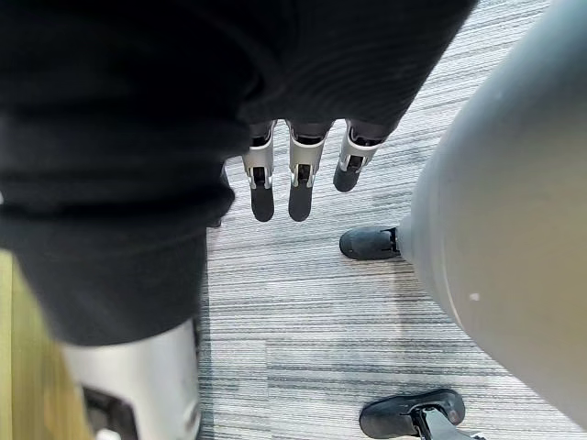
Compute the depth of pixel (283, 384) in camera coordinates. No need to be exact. 58 cm
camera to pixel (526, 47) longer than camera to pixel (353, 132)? no
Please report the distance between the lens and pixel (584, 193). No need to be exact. 7 cm
